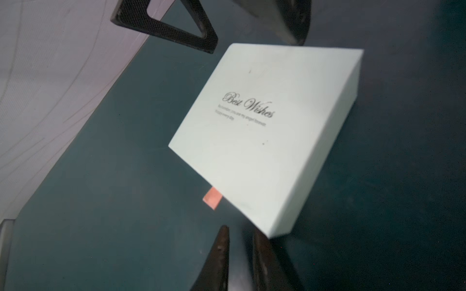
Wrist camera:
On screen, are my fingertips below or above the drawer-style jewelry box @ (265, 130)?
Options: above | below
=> below
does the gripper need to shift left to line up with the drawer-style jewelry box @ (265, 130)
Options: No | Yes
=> No
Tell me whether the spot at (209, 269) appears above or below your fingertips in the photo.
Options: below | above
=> below
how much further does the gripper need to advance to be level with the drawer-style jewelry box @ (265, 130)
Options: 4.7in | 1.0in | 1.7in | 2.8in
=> 1.0in
